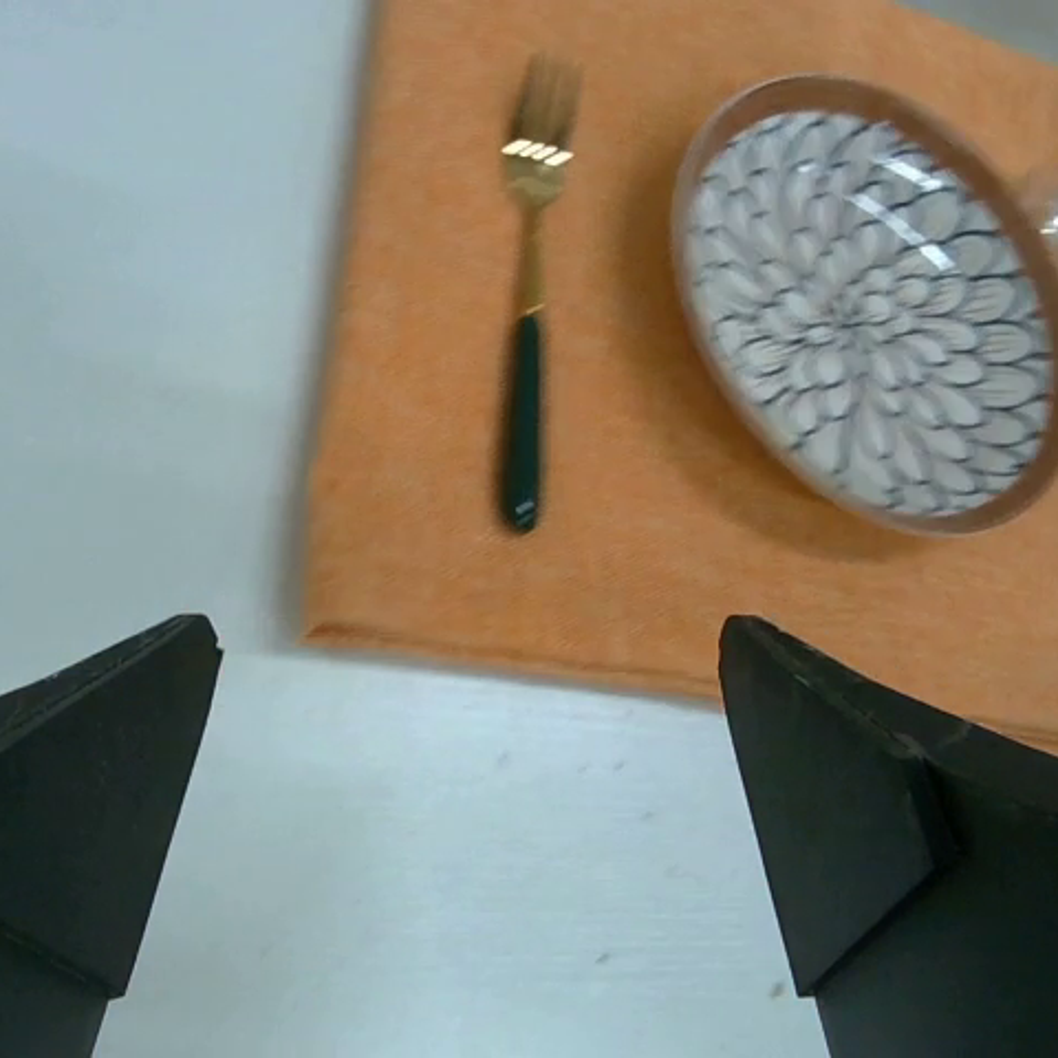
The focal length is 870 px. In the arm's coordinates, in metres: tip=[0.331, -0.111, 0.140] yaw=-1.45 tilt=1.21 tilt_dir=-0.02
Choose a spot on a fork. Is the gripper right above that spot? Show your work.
Fork: at (538, 137)
Going straight down, the gripper lands at: (346, 711)
Gap right in the image ≈ 0.062 m
Gap up in the image ≈ 0.222 m
Image right, in the arm's axes = (cos(yaw), sin(yaw)) = (cos(-1.45), sin(-1.45)) = (0.121, -0.993)
Image up, in the arm's axes = (-sin(yaw), cos(yaw)) = (0.993, 0.121)
Move = gap right * image right + gap up * image up = 0.062 * (0.121, -0.993) + 0.222 * (0.993, 0.121) = (0.228, -0.035) m
Goal = tip + move = (0.331, -0.111) + (0.228, -0.035) = (0.559, -0.146) m
Length of the move = sqrt(0.228^2 + (-0.035)^2) = 0.231 m
Lined up (within 0.02 m)? 0.231 >= 0.02, so no
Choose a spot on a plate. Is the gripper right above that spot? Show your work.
Plate: at (876, 303)
Going straight down, the gripper lands at: (346, 711)
Gap right in the image ≈ 0.224 m
Gap up in the image ≈ 0.182 m
Image right, in the arm's axes = (cos(yaw), sin(yaw)) = (cos(-1.45), sin(-1.45)) = (0.121, -0.993)
Image up, in the arm's axes = (-sin(yaw), cos(yaw)) = (0.993, 0.121)
Move = gap right * image right + gap up * image up = 0.224 * (0.121, -0.993) + 0.182 * (0.993, 0.121) = (0.208, -0.200) m
Goal = tip + move = (0.331, -0.111) + (0.208, -0.200) = (0.539, -0.311) m
Length of the move = sqrt(0.208^2 + (-0.200)^2) = 0.289 m
Lined up (within 0.02 m)? 0.289 >= 0.02, so no
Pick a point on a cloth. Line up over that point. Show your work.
Cloth: at (675, 527)
Going straight down, the gripper lands at: (346, 711)
Gap right in the image ≈ 0.117 m
Gap up in the image ≈ 0.068 m
Image right, in the arm's axes = (cos(yaw), sin(yaw)) = (cos(-1.45), sin(-1.45)) = (0.121, -0.993)
Image up, in the arm's axes = (-sin(yaw), cos(yaw)) = (0.993, 0.121)
Move = gap right * image right + gap up * image up = 0.117 * (0.121, -0.993) + 0.068 * (0.993, 0.121) = (0.082, -0.108) m
Goal = tip + move = (0.331, -0.111) + (0.082, -0.108) = (0.413, -0.219) m
Length of the move = sqrt(0.082^2 + (-0.108)^2) = 0.136 m
Lined up before the move (within 0.02 m)? 0.136 >= 0.02, so no
